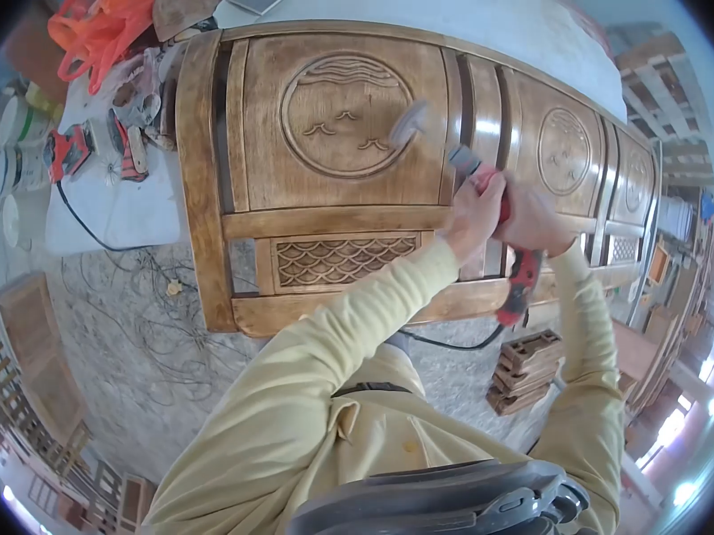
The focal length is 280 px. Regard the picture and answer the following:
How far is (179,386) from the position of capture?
1302mm

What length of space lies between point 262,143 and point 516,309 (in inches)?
19.22

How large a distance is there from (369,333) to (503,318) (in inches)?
9.00

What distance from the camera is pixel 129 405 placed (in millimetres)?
1276

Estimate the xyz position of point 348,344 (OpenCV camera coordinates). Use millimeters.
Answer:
(-9, 80, 277)

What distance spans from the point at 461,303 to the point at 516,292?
20.4 centimetres

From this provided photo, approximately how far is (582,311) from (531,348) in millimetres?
1625

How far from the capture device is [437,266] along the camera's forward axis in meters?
0.328

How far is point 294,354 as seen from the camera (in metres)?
0.248

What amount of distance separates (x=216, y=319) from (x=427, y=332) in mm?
1234

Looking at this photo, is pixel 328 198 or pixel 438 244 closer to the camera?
pixel 438 244

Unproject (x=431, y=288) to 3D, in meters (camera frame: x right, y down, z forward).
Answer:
(0.093, 0.027, 0.334)

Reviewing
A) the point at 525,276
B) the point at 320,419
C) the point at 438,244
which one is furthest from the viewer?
the point at 525,276

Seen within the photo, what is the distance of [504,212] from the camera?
1.143ft

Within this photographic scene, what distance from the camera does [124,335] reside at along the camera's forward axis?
113.9cm

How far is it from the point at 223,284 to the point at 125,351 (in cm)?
142.3

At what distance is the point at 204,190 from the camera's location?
0.417 m

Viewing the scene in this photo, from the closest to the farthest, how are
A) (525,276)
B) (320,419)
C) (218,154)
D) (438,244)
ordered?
(320,419) < (438,244) < (525,276) < (218,154)

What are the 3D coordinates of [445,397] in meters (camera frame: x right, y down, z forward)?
(0.598, 0.886, 1.646)

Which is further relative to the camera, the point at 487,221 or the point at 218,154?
the point at 218,154

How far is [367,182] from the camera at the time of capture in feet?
1.556

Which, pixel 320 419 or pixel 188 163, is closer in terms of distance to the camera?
pixel 320 419

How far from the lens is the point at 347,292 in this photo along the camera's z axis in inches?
12.33
